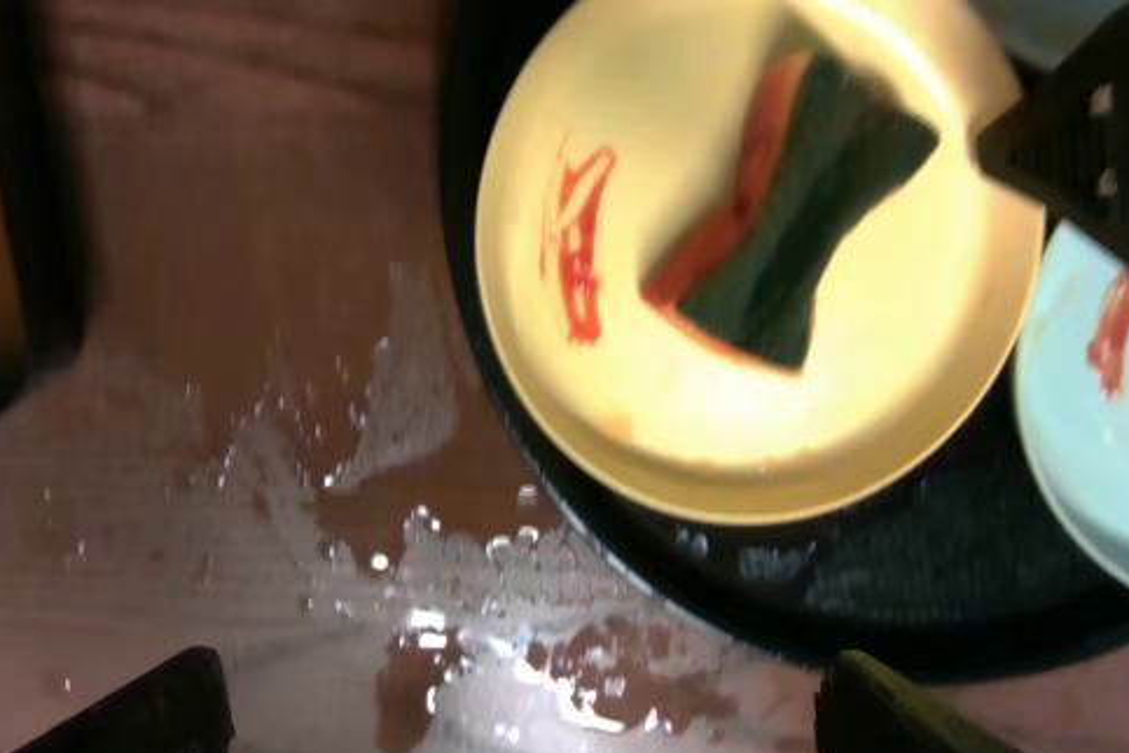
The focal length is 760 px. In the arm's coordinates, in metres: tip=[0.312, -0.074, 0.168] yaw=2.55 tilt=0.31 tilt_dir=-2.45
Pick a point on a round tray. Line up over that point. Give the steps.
Round tray: pixel (936, 576)
Where the gripper would land: (478, 437)
Offset right in the image ≈ 0.176 m
Offset up in the image ≈ -0.055 m
Image right, in the arm's axes = (cos(yaw), sin(yaw)) = (cos(2.55), sin(2.55)) = (-0.830, 0.558)
Image up, in the arm's axes = (-sin(yaw), cos(yaw)) = (-0.558, -0.830)
Move = offset right × image right + offset up × image up = 0.176 × (-0.830, 0.558) + (-0.055) × (-0.558, -0.830) = (-0.115, 0.144) m
New position = tip + move = (0.312, -0.074) + (-0.115, 0.144) = (0.197, 0.070) m
Distance to move = √((-0.115)² + 0.144²) = 0.184 m
Lined up already (within 0.02 m)? 0.184 ≥ 0.02, so no
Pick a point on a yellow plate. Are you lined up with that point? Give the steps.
Yellow plate: pixel (735, 443)
Where the gripper would land: (478, 437)
Offset right in the image ≈ 0.091 m
Offset up in the image ≈ -0.001 m
Image right, in the arm's axes = (cos(yaw), sin(yaw)) = (cos(2.55), sin(2.55)) = (-0.830, 0.558)
Image up, in the arm's axes = (-sin(yaw), cos(yaw)) = (-0.558, -0.830)
Move = offset right × image right + offset up × image up = 0.091 × (-0.830, 0.558) + (-0.001) × (-0.558, -0.830) = (-0.075, 0.052) m
New position = tip + move = (0.312, -0.074) + (-0.075, 0.052) = (0.237, -0.022) m
Distance to move = √((-0.075)² + 0.052²) = 0.091 m
Lined up (within 0.02 m)? 0.091 ≥ 0.02, so no
